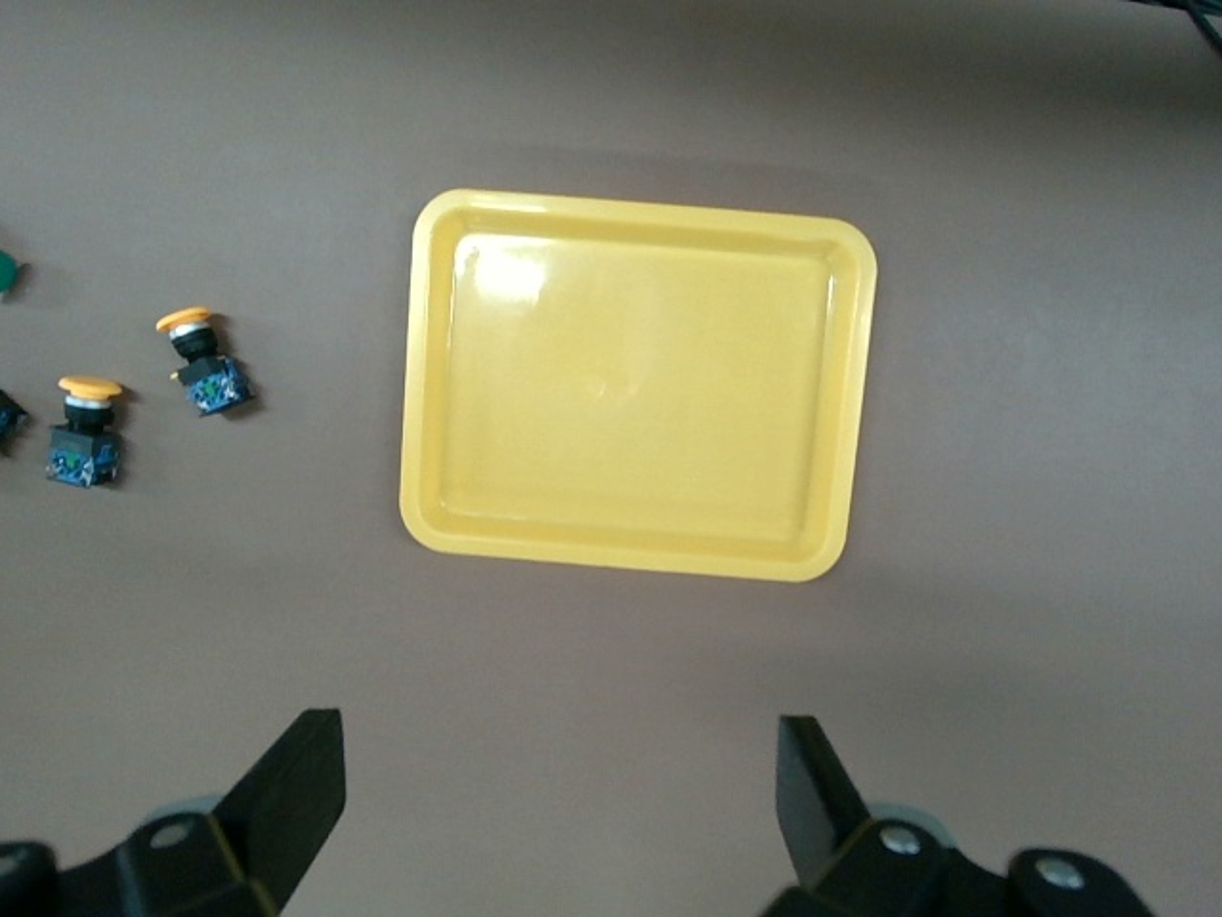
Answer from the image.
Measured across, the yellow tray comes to 0.336 meters.
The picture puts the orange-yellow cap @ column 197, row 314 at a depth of 0.543 meters.
